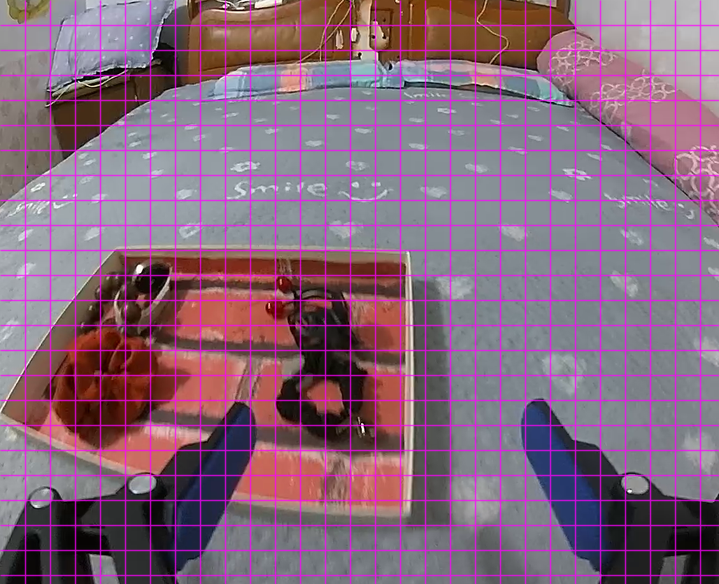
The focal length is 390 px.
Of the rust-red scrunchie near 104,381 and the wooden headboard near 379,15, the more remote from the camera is the wooden headboard.
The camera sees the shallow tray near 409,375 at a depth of 25 centimetres.
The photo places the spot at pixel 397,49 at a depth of 143 centimetres.
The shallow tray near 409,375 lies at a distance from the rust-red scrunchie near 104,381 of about 22 centimetres.
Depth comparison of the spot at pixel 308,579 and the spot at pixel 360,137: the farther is the spot at pixel 360,137.
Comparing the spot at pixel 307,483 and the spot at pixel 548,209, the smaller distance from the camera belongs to the spot at pixel 307,483.
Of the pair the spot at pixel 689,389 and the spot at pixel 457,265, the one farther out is the spot at pixel 457,265.
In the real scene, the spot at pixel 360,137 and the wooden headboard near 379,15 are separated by 106 centimetres, point to point.
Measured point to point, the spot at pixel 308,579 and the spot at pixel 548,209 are 52 centimetres apart.
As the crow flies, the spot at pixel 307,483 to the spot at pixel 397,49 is 168 centimetres.
